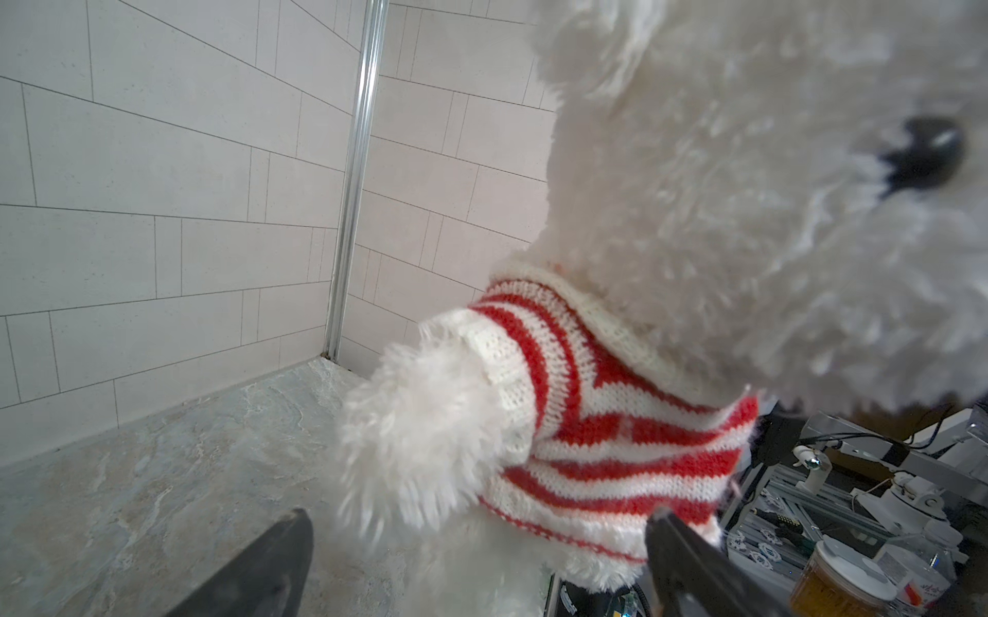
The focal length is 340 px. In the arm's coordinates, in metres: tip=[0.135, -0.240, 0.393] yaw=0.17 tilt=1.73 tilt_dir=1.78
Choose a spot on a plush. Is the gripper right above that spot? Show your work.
Plush: at (759, 249)
Where the gripper would land: (473, 528)
Gap right in the picture ≈ 0.048 m
Gap up in the picture ≈ 0.005 m
Picture right, in the arm's axes = (cos(yaw), sin(yaw)) = (cos(0.17), sin(0.17)) = (0.986, 0.169)
Picture up, in the arm's axes = (-sin(yaw), cos(yaw)) = (-0.169, 0.986)
Move = gap right × picture right + gap up × picture up = 0.048 × (0.986, 0.169) + 0.005 × (-0.169, 0.986) = (0.046, 0.013) m
Goal = tip + move = (0.135, -0.240) + (0.046, 0.013) = (0.181, -0.227) m
Distance to move = √(0.046² + 0.013²) = 0.048 m
Lined up (within 0.02 m)? 0.048 ≥ 0.02, so no
